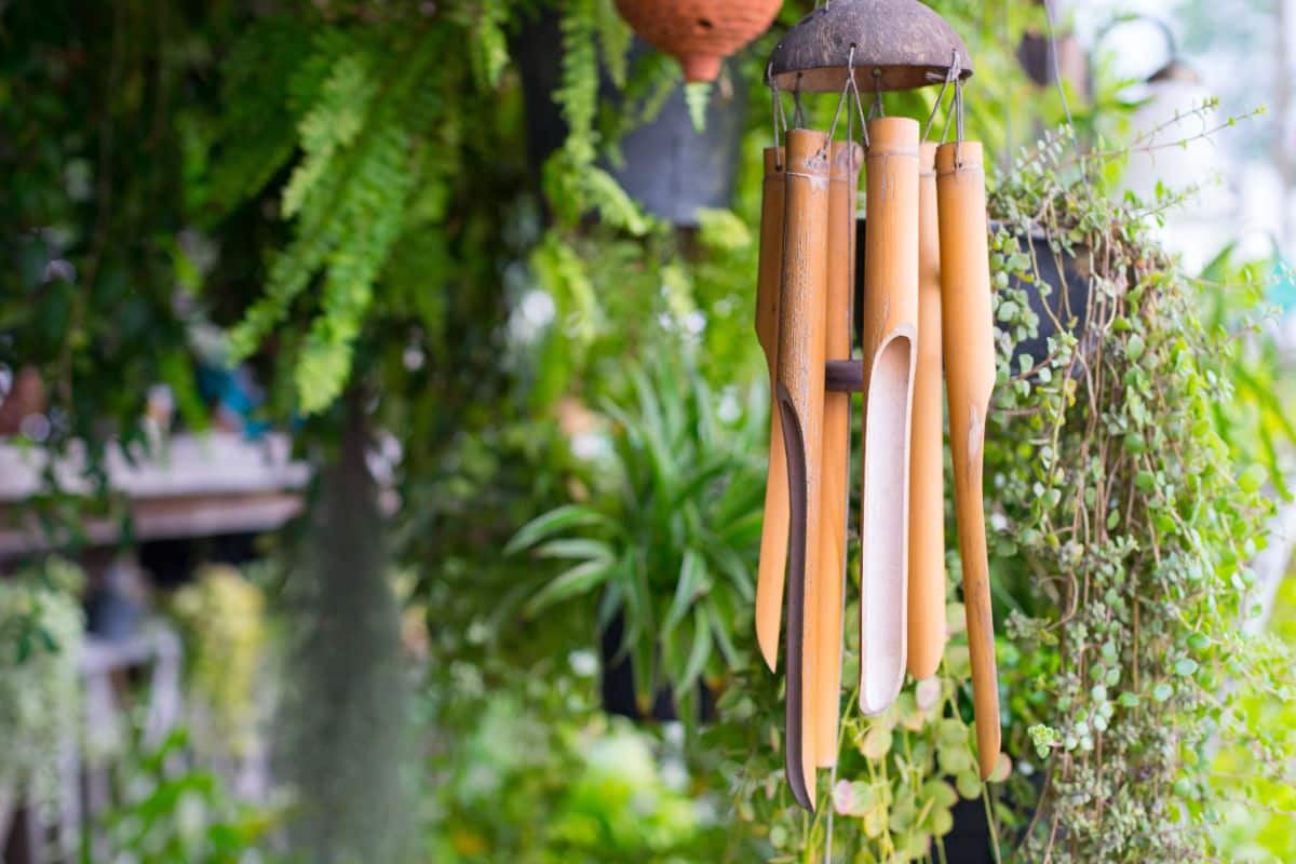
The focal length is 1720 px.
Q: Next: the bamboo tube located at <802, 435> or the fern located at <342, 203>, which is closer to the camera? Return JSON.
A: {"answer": "bamboo tube"}
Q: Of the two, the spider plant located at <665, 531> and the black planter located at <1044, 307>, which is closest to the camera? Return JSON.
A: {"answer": "black planter"}
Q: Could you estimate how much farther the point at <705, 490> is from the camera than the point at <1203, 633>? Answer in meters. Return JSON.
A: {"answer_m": 0.52}
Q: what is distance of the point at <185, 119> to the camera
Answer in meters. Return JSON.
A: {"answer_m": 2.04}
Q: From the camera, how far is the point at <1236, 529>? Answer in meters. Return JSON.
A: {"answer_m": 1.30}
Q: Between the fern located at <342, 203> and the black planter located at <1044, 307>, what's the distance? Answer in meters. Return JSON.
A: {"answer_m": 0.72}
